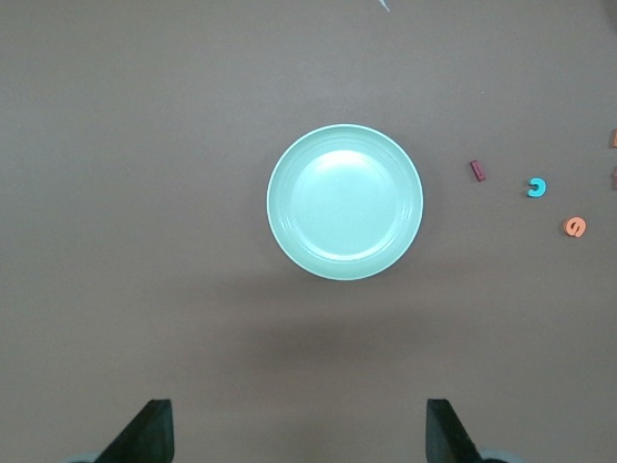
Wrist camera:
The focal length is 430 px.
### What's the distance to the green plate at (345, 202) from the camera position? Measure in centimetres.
Looks like 55.9 cm.

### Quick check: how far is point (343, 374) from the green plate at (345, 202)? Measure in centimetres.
Estimated: 24.1 cm.

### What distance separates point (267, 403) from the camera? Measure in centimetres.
It's about 60.3 cm away.

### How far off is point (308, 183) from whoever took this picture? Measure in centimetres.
It's roughly 55.8 cm from the lens.

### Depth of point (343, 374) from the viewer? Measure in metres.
The depth is 0.592 m.

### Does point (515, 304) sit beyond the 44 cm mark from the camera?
Yes

